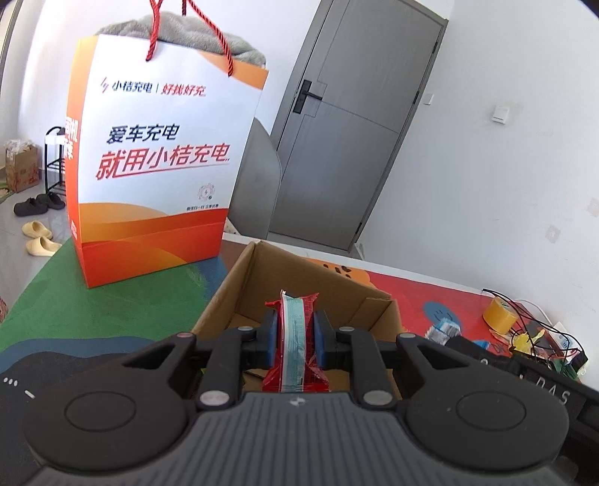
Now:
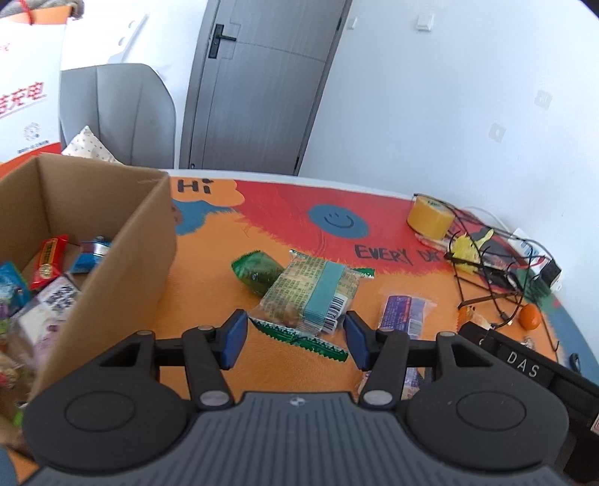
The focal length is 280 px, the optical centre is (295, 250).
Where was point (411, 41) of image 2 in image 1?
[485, 131]
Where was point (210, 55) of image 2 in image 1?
[295, 110]
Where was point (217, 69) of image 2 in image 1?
[300, 125]
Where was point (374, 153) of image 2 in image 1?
[439, 234]
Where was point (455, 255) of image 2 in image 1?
[516, 348]
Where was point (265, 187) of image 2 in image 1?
[389, 281]
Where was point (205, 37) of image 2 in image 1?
[292, 90]
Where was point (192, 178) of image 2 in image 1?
[332, 263]
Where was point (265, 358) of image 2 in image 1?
hidden
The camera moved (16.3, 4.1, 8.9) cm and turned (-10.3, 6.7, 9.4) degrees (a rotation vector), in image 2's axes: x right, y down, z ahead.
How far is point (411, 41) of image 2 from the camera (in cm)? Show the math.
In image 1: (485, 131)
Lens distortion: too large to triangulate
Estimated depth ≈ 87.9 cm
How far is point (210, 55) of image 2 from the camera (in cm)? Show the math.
In image 1: (295, 110)
Lens distortion: too large to triangulate
Estimated depth ≈ 130.6 cm
